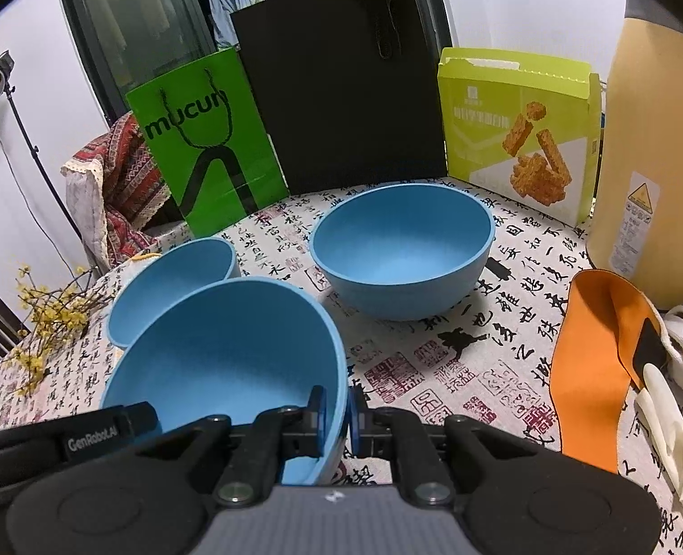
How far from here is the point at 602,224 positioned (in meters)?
0.251

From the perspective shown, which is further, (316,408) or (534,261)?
(534,261)

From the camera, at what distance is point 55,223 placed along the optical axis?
49.16 inches

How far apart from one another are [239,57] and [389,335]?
451 millimetres

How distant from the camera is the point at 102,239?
75.2cm

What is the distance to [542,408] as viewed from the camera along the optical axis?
19.0 centimetres

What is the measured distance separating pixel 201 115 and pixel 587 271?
512 mm

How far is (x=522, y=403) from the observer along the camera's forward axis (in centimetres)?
19.8

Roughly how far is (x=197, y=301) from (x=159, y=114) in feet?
1.236

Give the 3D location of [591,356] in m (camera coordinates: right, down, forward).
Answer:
(0.196, 0.055, 0.202)

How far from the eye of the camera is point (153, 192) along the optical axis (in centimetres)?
92.0

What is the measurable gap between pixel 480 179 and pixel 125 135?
38.35 inches

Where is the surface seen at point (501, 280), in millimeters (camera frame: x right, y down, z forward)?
(153, 0, 294)

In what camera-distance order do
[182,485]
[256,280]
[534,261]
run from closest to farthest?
[182,485] < [256,280] < [534,261]

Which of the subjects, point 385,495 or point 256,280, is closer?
point 385,495

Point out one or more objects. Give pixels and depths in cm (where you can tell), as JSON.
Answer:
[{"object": "green snack box", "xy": [520, 134], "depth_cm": 33.2}, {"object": "tall tan container", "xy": [645, 148]}, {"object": "large blue bowl", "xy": [232, 350], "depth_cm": 19.2}, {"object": "black bag", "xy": [344, 98], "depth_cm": 43.3}, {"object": "orange strap", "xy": [596, 364], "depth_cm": 19.5}]

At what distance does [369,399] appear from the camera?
9.23 inches

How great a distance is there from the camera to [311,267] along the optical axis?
380 millimetres
